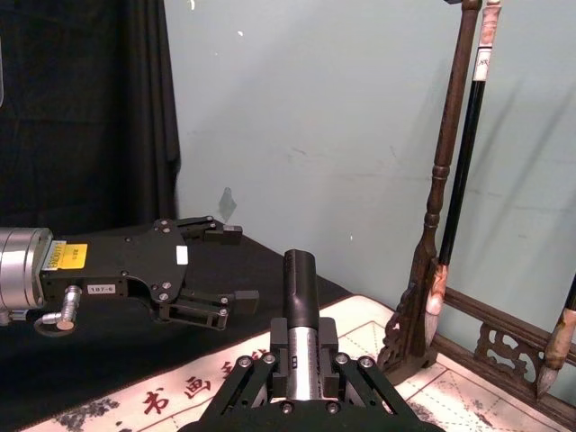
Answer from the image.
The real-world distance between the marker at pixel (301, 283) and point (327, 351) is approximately 34 millimetres.
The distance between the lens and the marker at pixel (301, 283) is 172 millimetres.
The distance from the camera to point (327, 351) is 151 millimetres.
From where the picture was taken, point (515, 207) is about 339 millimetres away.
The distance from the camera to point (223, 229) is 321 millimetres.
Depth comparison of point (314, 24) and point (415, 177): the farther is point (314, 24).
